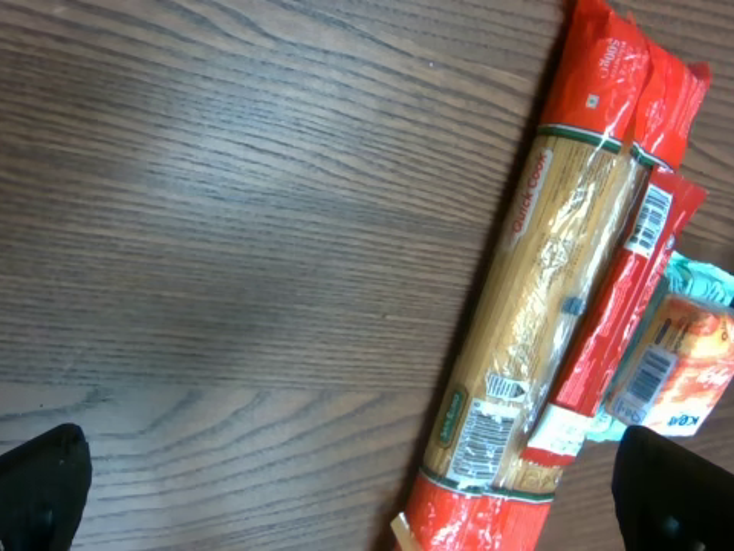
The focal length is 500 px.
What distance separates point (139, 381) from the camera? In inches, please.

8 in

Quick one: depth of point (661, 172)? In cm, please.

24 cm

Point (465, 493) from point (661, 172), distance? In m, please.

0.19 m

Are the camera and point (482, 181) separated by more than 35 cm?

no

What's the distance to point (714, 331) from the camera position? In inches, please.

10 in

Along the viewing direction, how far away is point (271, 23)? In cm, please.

19 cm

